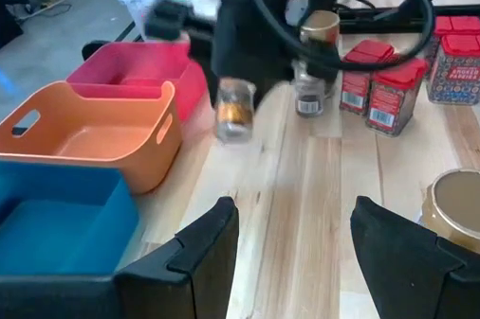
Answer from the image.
After a vertical cut through the gripper's center, which piece, left or right, should I keep to get rid of the red pack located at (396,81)?
Left.
To get the orange tray located at (118,133) out of the picture by the shortest sideways route, do I slide it left or right?
Left.
Which way should the wrist camera pan, right or left, to bring the orange tray located at (118,133) to the middle of the image?
Left.
